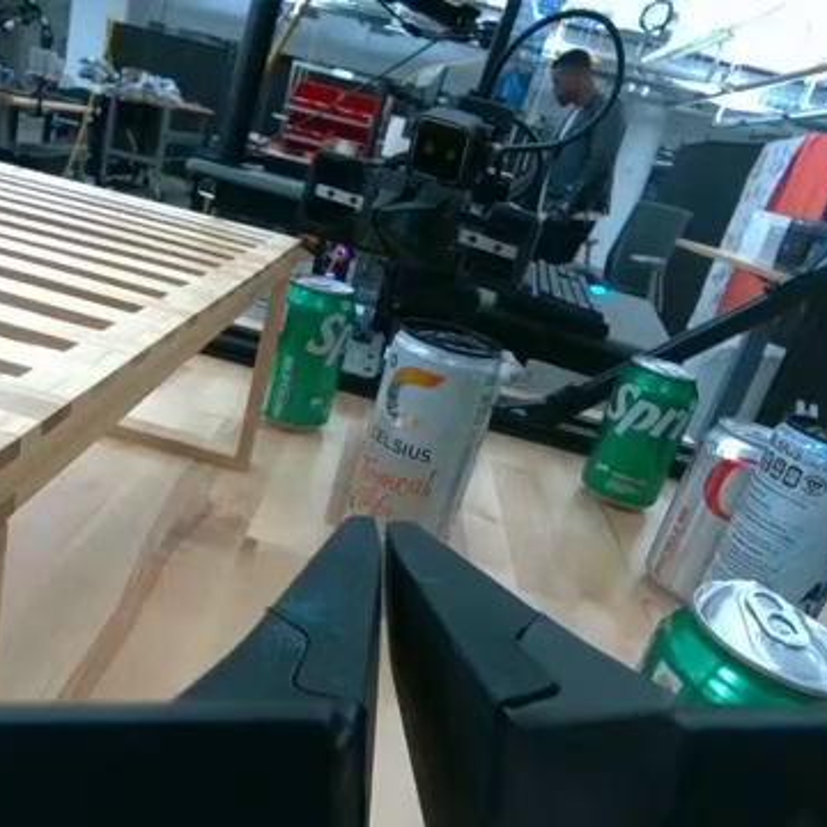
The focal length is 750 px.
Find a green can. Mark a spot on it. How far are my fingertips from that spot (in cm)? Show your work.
Where the fingertips would meet: pixel (383, 550), depth ≈ 11.0 cm
Green can: pixel (653, 403), depth ≈ 59.9 cm
Forward = object depth - fingertip depth = 59.9 - 11.0 = 48.9 cm
Right of the fingertips ≈ 26.4 cm
Down from the fingertips ≈ -3.3 cm
Total distance = sqrt(forward^2 + right^2 + down^2) = sqrt(48.9^2 + 26.4^2 + (-3.3)^2) = 55.7 cm
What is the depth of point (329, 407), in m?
0.640
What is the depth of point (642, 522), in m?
0.618
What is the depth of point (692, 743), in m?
0.035
